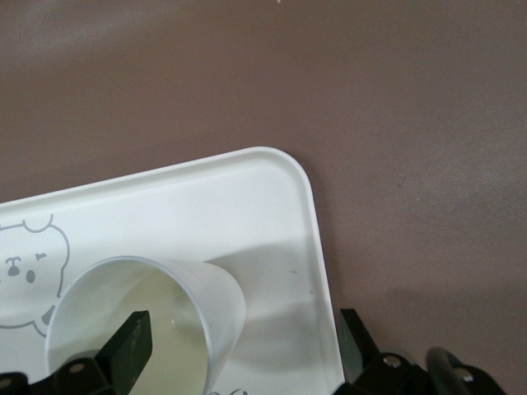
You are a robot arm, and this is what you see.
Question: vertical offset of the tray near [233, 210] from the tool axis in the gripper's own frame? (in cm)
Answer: 5 centimeters up

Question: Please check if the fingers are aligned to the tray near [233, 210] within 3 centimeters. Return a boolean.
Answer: false

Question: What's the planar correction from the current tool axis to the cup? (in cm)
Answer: 2 centimeters left, 2 centimeters up

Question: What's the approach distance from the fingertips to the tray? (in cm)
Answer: around 5 centimeters

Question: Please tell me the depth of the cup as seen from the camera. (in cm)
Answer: around 13 centimeters

